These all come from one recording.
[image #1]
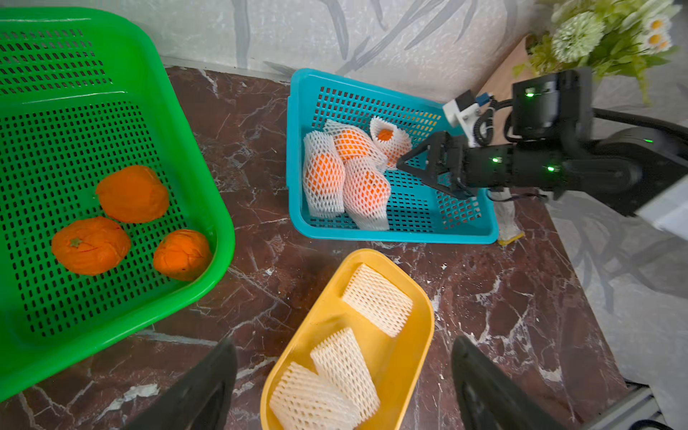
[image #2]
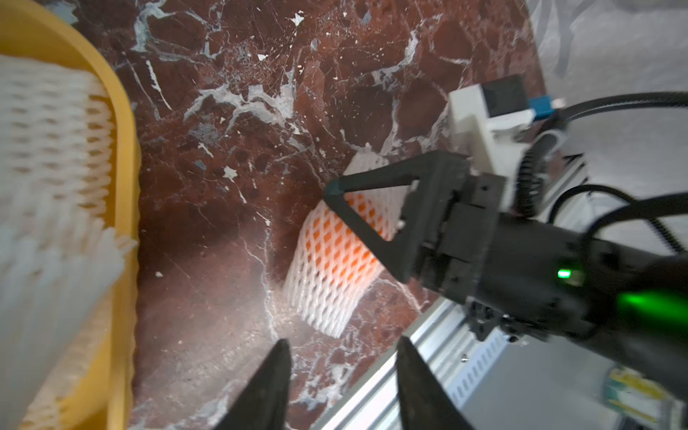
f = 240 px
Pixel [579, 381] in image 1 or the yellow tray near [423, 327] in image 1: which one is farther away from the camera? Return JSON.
{"result": "pixel [579, 381] in image 1"}
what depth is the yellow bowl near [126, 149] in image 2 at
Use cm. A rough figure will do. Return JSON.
{"result_cm": 11}
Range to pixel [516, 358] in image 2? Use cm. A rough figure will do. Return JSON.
{"result_cm": 36}
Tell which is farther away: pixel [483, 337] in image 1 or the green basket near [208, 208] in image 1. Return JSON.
{"result": "pixel [483, 337] in image 1"}
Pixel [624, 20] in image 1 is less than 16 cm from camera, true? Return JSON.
{"result": false}
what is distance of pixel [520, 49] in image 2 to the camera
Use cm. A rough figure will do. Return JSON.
{"result_cm": 38}
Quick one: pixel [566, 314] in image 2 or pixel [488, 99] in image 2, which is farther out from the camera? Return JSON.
{"result": "pixel [488, 99] in image 2"}
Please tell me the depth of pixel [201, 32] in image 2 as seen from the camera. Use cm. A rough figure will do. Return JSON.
{"result_cm": 18}
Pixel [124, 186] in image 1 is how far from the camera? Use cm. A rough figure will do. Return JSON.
{"result_cm": 28}
